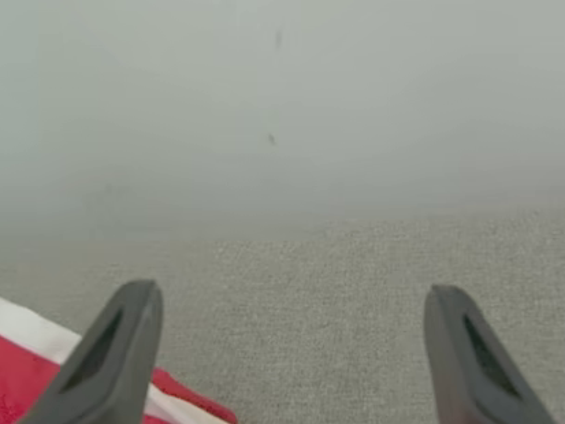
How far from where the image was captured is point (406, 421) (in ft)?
0.75

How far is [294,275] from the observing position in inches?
12.17

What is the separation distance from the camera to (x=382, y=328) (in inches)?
10.45

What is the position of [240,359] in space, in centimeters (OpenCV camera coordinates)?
(-1.8, 6.0, 27.4)

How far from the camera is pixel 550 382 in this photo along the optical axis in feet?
0.74

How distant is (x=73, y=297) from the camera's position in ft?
1.14

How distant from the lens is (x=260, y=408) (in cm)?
25.1

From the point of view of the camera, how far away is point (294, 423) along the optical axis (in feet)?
0.79

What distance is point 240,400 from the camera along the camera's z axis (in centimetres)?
25.7

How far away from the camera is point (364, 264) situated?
30.2cm
